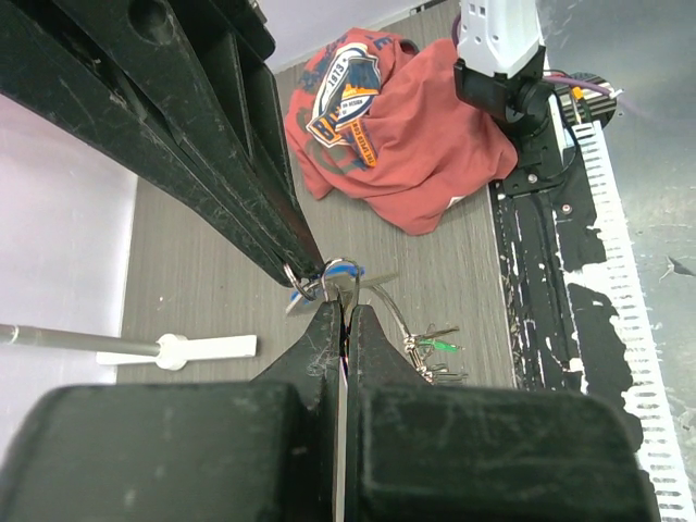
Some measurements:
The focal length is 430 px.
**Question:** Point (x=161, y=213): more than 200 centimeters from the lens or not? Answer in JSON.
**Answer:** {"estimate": false}

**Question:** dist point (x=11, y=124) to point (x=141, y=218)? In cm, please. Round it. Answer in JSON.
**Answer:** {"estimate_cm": 26}

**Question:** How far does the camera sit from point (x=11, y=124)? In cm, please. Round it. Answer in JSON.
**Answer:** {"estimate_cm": 72}

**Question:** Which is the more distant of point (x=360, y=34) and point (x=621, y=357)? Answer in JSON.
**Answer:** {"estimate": "point (x=360, y=34)"}

